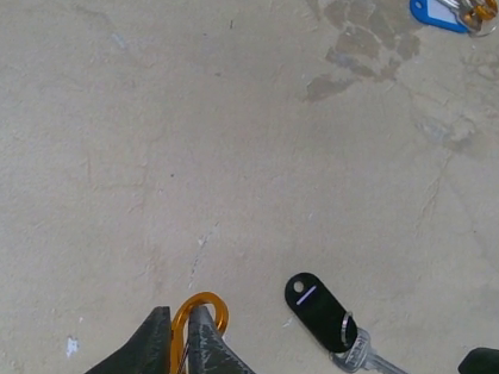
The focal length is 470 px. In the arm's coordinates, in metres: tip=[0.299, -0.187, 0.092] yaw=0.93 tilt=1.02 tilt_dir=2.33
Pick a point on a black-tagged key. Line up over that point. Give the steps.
Black-tagged key: pixel (322, 305)
Going straight down, the gripper lands at: (142, 316)
Error right in the picture ≈ 0.095 m
Error up in the picture ≈ 0.006 m
Picture right, in the arm's axes = (cos(yaw), sin(yaw)) = (cos(0.93), sin(0.93)) = (0.598, 0.802)
Picture up, in the arm's axes = (-sin(yaw), cos(yaw)) = (-0.802, 0.598)
Move = error right × picture right + error up × picture up = 0.095 × (0.598, 0.802) + 0.006 × (-0.802, 0.598) = (0.052, 0.080) m
New position = tip + move = (0.299, -0.187) + (0.052, 0.080) = (0.351, -0.107) m
Length of the move = √(0.052² + 0.080²) = 0.095 m
Lined up before moving (within 0.02 m)? 0.095 ≥ 0.02, so no
